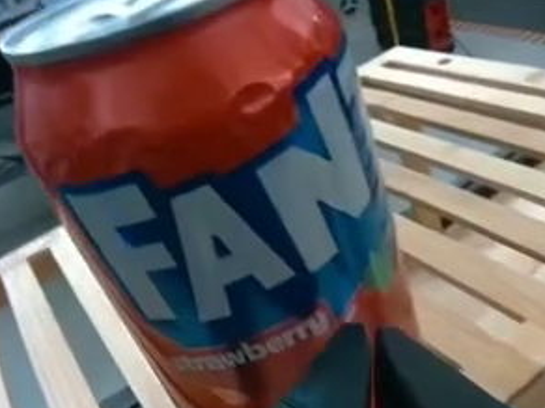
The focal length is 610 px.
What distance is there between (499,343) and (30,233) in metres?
2.850

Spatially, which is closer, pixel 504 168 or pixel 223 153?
pixel 223 153

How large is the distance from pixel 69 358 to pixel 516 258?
0.562 ft

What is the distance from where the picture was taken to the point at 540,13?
314.4 cm

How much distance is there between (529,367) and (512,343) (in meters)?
0.010

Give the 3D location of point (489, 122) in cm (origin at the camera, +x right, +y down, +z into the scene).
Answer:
(10.5, -3.9, 28.8)

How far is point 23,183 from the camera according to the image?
3.324 meters

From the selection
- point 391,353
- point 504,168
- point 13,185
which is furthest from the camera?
point 13,185

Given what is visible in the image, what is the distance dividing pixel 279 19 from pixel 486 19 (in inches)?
139.28

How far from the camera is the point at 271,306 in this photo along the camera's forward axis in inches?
4.48

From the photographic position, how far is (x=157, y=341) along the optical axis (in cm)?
12.8

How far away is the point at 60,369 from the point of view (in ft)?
0.749

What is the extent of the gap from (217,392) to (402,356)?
0.175 ft

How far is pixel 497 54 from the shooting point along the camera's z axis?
2.886 m

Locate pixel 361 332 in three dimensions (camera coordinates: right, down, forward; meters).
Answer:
(0.015, 0.022, 0.100)

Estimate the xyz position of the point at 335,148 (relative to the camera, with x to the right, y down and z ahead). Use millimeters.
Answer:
(12, -10, 113)

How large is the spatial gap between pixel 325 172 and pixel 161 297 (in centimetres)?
4.0

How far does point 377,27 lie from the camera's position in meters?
3.310

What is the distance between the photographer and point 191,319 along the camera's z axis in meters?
0.117

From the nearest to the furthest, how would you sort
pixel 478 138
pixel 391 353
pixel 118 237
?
pixel 391 353 → pixel 118 237 → pixel 478 138

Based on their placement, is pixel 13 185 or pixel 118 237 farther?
pixel 13 185

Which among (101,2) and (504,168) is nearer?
(101,2)

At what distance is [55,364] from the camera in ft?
0.765
